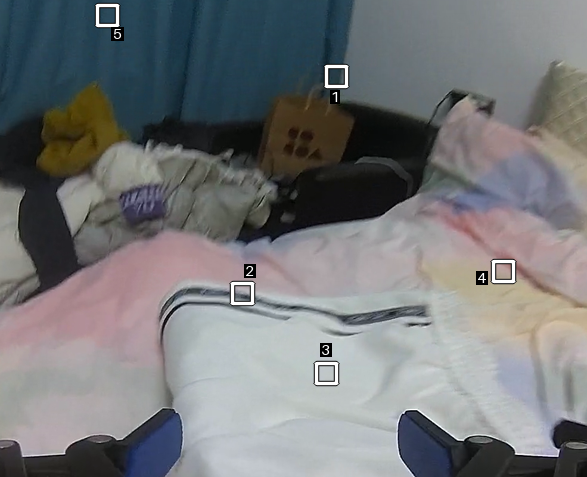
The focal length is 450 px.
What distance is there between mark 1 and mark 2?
Around 1805 millimetres.
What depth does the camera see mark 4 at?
Around 774 millimetres.
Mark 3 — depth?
Around 396 millimetres.
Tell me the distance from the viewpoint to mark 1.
Around 2021 millimetres.
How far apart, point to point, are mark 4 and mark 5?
Around 1382 millimetres.
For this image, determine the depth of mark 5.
Around 1269 millimetres.
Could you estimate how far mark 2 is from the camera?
Around 438 millimetres.
